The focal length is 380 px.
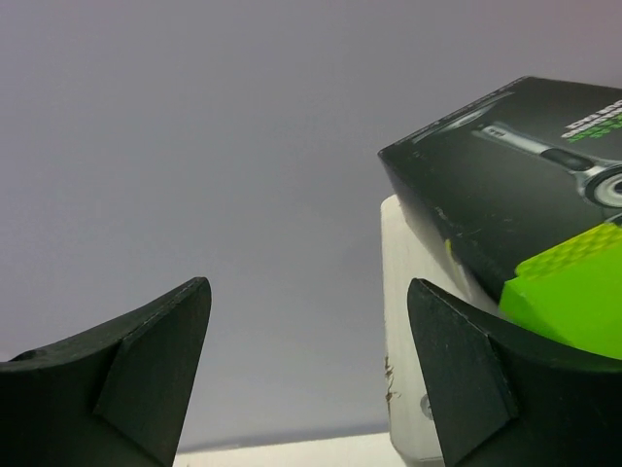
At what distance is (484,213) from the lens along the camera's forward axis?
140mm

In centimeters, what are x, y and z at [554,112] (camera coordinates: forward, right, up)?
(17.2, 11.1, 5.4)

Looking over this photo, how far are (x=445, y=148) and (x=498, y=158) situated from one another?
34mm

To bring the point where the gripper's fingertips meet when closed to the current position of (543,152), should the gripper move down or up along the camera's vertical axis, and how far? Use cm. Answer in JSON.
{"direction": "up", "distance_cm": 5.1}

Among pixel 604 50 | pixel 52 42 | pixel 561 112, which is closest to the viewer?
pixel 561 112

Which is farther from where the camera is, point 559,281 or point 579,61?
point 579,61

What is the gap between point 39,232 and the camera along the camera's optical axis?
0.417m

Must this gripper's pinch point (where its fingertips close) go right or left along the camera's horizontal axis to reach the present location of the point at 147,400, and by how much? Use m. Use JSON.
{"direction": "left", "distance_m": 0.037}

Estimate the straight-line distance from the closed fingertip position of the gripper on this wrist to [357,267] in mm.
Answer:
234

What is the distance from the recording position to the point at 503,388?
0.072 metres

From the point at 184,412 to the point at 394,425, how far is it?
7.8 cm

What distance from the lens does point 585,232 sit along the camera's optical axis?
0.367ft

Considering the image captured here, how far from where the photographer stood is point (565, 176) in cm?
13.3

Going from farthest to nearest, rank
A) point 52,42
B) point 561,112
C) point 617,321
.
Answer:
point 52,42
point 561,112
point 617,321

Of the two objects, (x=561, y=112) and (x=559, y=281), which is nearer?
(x=559, y=281)

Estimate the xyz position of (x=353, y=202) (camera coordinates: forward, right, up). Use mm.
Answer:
(340, 39, 26)

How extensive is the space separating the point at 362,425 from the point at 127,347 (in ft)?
1.703

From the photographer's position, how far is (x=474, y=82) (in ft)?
0.892

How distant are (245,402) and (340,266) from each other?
0.292 metres

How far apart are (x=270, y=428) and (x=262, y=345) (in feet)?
0.623

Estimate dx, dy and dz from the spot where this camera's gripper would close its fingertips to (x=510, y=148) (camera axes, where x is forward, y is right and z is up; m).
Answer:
(0.015, 0.090, 0.055)

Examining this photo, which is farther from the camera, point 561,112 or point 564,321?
point 561,112

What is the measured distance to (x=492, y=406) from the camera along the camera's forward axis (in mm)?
78

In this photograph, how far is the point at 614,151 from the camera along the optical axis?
13.1 centimetres

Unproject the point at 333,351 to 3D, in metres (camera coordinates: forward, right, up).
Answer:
(0.452, 0.029, -0.141)

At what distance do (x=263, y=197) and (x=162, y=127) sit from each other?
0.105 m

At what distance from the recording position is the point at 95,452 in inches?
2.88
